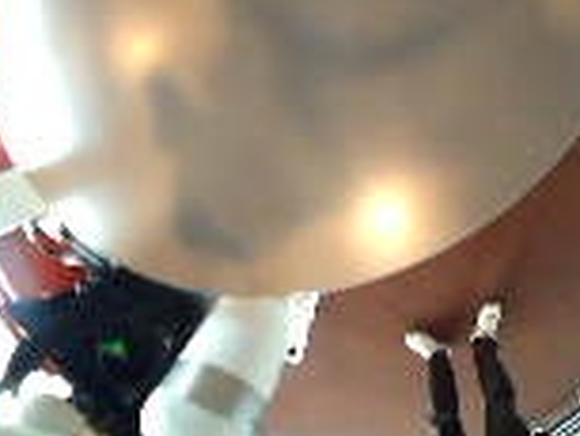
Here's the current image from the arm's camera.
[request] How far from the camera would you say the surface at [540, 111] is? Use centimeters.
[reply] 12.2
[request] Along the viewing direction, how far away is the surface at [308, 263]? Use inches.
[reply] 8.7
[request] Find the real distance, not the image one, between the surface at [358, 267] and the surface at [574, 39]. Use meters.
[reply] 0.204
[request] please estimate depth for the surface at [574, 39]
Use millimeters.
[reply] 92
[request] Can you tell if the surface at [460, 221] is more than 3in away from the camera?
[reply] yes
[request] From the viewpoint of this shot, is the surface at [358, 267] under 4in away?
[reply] no
